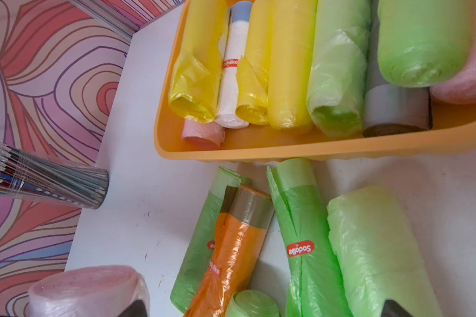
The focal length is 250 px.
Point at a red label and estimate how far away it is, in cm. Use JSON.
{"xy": [301, 248], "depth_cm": 20.1}
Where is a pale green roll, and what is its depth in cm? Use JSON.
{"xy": [336, 84], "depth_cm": 19.7}
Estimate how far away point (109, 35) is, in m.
0.688
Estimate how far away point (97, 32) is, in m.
0.669
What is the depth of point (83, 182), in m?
0.516
